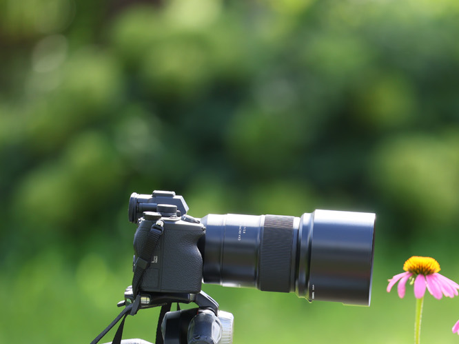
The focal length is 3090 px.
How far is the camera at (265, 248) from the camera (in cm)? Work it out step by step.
Endpoints: (129, 219), (374, 236)
Actual size: about 22.4 cm
Apparent size = sqrt((374 - 129)^2 + (236 - 219)^2) = 246 px
Distance = focal length * actual size / apparent size = 3090 * 22.4 / 246 = 281.4 cm
